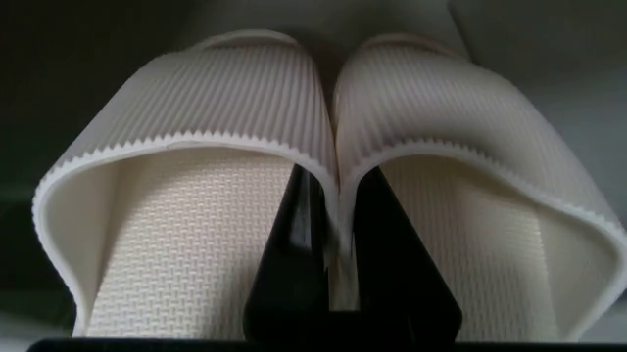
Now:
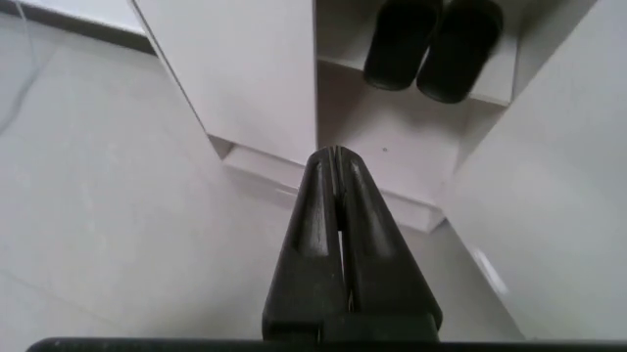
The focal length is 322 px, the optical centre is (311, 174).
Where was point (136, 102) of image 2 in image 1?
out of view
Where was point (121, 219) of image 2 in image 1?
out of view
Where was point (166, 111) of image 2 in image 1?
out of view
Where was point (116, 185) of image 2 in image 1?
out of view
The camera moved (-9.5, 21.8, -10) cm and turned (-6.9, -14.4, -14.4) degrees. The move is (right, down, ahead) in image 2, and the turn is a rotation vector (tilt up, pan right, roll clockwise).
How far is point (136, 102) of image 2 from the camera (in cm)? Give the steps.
Match in image 1: out of view, so can't triangulate
Estimated depth ≈ 95.3 cm
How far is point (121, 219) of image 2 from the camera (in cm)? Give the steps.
Match in image 1: out of view, so can't triangulate
Estimated depth ≈ 78.7 cm
